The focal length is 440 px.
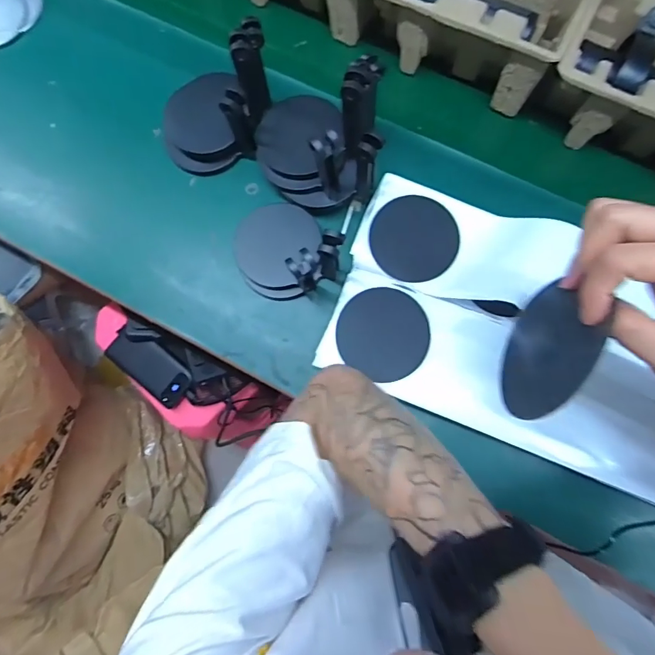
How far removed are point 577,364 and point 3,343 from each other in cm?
69.2

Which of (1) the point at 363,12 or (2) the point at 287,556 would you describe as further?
(1) the point at 363,12

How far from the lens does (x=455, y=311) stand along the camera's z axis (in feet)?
1.523

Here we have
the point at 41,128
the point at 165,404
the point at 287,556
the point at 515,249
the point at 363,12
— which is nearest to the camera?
the point at 287,556

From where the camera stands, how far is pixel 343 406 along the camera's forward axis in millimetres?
302

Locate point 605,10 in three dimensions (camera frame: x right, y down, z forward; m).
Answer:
(0.309, -0.352, 0.460)

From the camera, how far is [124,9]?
0.565 metres

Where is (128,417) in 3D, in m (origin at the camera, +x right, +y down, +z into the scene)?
(-0.485, 0.217, 1.082)

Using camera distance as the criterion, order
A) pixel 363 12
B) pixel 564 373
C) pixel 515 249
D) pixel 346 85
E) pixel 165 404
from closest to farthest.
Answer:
pixel 564 373, pixel 346 85, pixel 515 249, pixel 363 12, pixel 165 404

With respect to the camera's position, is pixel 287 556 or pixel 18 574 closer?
pixel 287 556

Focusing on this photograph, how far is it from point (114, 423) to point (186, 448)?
17.9 cm

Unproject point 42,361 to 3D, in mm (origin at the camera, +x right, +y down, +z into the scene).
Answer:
(-452, 52, 702)

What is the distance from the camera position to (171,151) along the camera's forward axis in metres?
0.526

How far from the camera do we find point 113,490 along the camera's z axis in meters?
1.029

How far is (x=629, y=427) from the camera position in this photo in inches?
16.41

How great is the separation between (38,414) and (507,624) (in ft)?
2.406

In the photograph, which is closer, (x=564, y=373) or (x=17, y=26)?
(x=564, y=373)

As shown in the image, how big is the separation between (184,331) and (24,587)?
2.239ft

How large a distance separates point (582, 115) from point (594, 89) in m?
0.060

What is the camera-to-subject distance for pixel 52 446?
2.567ft

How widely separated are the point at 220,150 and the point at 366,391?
367 millimetres

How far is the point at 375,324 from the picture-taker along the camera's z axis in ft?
1.459

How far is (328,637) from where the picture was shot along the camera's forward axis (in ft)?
0.806
